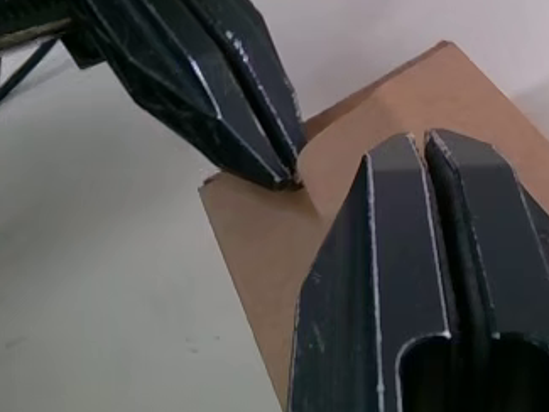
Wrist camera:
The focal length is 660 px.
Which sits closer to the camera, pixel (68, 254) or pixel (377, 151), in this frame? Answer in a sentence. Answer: Comparing pixel (68, 254) and pixel (377, 151), the smaller distance from the camera belongs to pixel (377, 151).
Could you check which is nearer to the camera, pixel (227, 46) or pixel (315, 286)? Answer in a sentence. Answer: Looking at pixel (227, 46) and pixel (315, 286), the camera sits closer to pixel (315, 286).
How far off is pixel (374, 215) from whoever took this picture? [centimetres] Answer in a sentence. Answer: From the viewpoint of this photo, pixel (374, 215) is 7.1 cm away.
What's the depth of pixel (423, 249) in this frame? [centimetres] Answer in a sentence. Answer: Pixel (423, 249) lies at roughly 6.7 cm from the camera.
